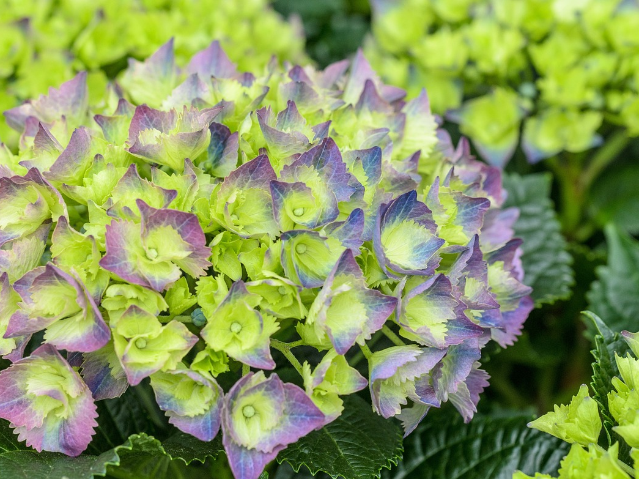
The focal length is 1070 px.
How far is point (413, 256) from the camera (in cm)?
32.1
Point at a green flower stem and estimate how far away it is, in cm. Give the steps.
Location: (568, 193)
Opposite edges: (561, 156), (570, 237)
Span in the image = √((570 − 561)² + (237 − 156)²) = 81 px
Actual span ≈ 3.8 cm
Depth = focal length × actual span ÷ span in the image = 1070 × 3.8 ÷ 81 = 50.2 cm
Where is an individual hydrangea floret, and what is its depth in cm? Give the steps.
Location: (45, 402)
Opposite edges: (6, 369), (88, 441)
Span in the image = √((88 − 6)² + (441 − 369)²) = 109 px
Actual span ≈ 3.2 cm
Depth = focal length × actual span ÷ span in the image = 1070 × 3.2 ÷ 109 = 31.4 cm
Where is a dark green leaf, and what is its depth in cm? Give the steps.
Location: (605, 371)
Opposite edges: (596, 314), (622, 459)
Span in the image = √((622 − 596)² + (459 − 314)²) = 147 px
Actual span ≈ 4.6 cm
Depth = focal length × actual span ÷ span in the image = 1070 × 4.6 ÷ 147 = 33.5 cm
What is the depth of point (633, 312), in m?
0.420
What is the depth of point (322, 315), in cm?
30.5
